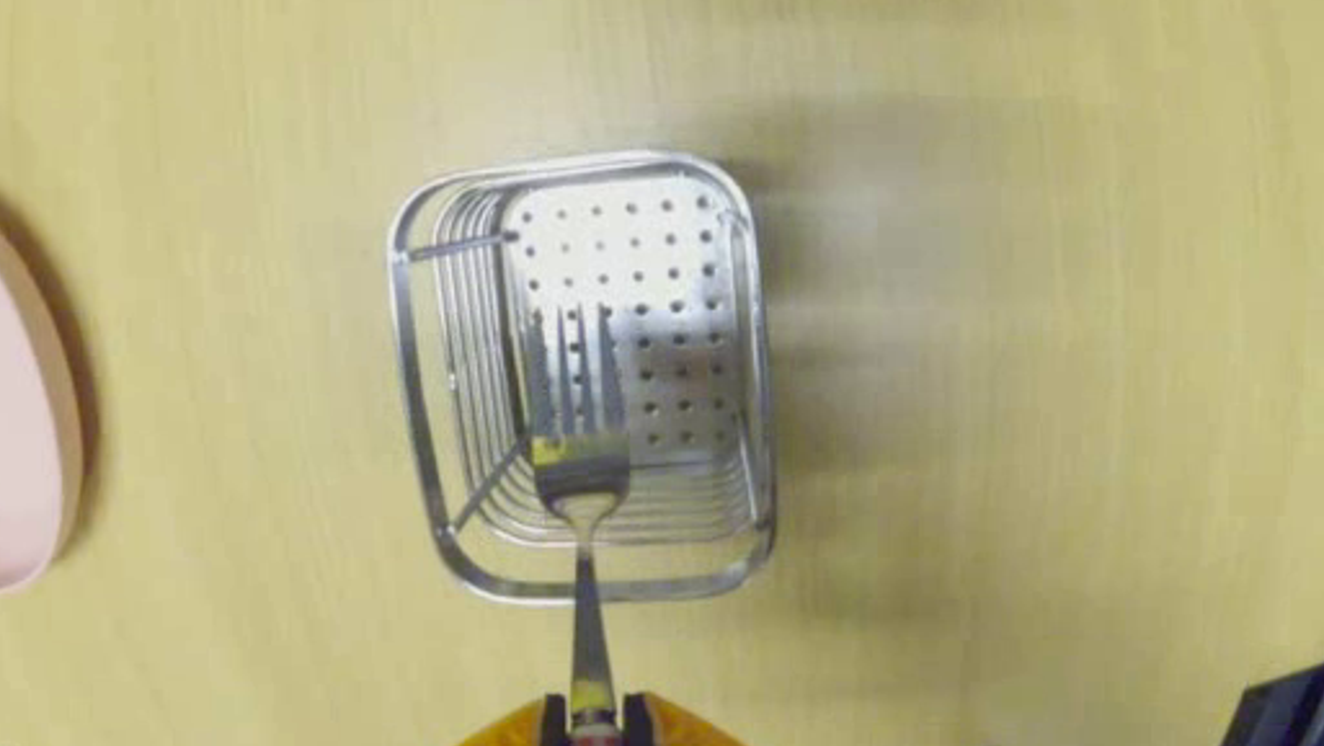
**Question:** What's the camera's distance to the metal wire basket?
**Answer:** It's about 0.257 m away.

